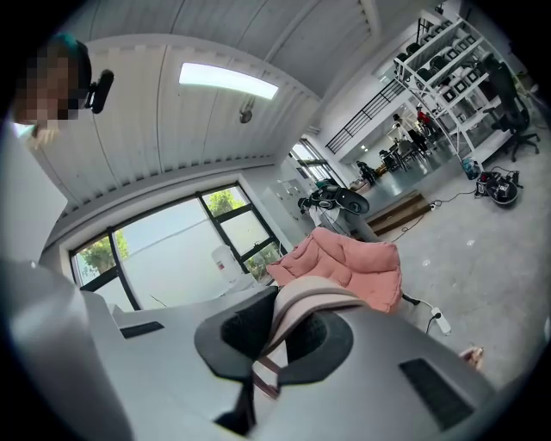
Q1. Which has the larger distance to the camera, the chair at pixel (344, 263) or pixel (182, 213)?
A1. pixel (182, 213)

Q2. distance camera pixel (159, 258)
(in centimeters)
A2. 164

Q3. Nearer to camera: pixel (297, 127), or pixel (392, 279)?
A3. pixel (392, 279)

Q4. Which of these two is further from the camera: pixel (399, 219), pixel (275, 266)?
A4. pixel (399, 219)

Q5. What distance is pixel (266, 113) from the camera at, in centimeters?
A5. 200

Q6. how far away is the chair at pixel (344, 263) from pixel (159, 258)
(in centimeters)
A6. 256

Q7. Pixel (399, 219) is how far from pixel (297, 127), in centimeters?
A7. 285

